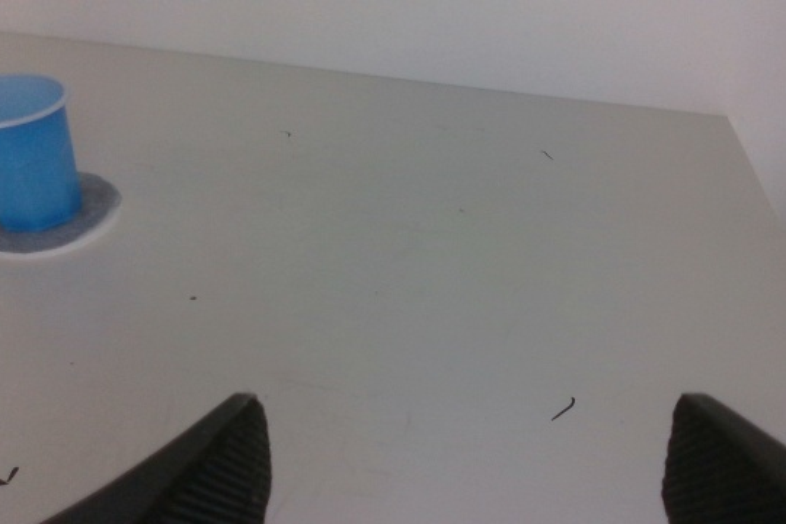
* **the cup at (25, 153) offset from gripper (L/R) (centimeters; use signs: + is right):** -23.9
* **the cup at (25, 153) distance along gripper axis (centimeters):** 26.7
